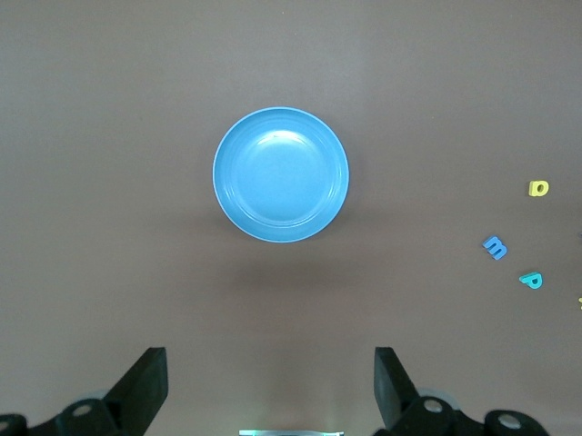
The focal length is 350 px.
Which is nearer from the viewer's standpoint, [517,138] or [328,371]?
[517,138]

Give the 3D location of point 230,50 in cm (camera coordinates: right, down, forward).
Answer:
(-8.9, -24.2, 49.3)

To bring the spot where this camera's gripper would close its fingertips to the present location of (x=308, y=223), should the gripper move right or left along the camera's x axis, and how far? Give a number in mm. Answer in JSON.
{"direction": "right", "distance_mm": 33}

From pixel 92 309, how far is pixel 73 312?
0.111 ft

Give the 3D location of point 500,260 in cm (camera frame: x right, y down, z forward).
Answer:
(33.6, 6.2, 56.9)

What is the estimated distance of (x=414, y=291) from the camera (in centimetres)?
58.1

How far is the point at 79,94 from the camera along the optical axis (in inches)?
19.94

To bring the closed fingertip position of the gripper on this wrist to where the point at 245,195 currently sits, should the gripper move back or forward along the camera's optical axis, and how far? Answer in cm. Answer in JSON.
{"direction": "forward", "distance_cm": 37.2}

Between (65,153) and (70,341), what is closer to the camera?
(65,153)

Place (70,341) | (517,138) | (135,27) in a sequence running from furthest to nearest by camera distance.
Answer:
(70,341), (517,138), (135,27)

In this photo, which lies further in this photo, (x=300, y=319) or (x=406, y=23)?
(x=300, y=319)

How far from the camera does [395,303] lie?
0.59 m

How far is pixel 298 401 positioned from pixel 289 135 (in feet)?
1.53

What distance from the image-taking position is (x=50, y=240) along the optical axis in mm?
558

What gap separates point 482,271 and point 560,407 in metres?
0.32

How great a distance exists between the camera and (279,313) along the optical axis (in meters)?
0.59

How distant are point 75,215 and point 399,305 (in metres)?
0.54

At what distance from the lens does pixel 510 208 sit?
1.800 feet

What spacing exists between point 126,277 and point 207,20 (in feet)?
1.35

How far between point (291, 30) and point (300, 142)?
15.3 centimetres

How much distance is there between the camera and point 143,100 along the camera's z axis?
50.9 cm

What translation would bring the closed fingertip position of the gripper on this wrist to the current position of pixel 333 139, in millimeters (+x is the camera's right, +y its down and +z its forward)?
(66, -180, 338)

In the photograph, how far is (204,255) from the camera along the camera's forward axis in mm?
565

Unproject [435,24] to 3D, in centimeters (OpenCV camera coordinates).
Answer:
(19.7, -27.5, 48.6)

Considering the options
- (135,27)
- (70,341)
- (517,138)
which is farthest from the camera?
(70,341)

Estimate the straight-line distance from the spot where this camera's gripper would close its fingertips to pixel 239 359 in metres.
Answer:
0.49

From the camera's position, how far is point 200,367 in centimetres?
61.4
